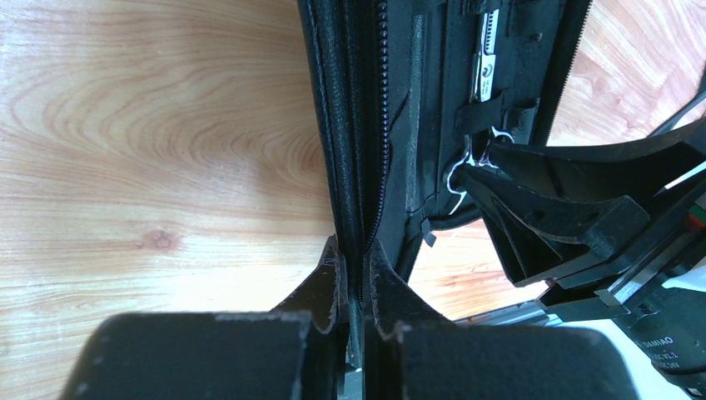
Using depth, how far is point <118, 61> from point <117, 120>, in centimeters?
roughly 2.0 centimeters
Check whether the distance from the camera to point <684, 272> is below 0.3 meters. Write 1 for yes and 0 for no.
1
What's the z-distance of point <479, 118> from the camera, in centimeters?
20.7 centimeters.
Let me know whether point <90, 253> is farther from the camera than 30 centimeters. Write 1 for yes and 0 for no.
0
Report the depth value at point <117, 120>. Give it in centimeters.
12.6 centimeters.
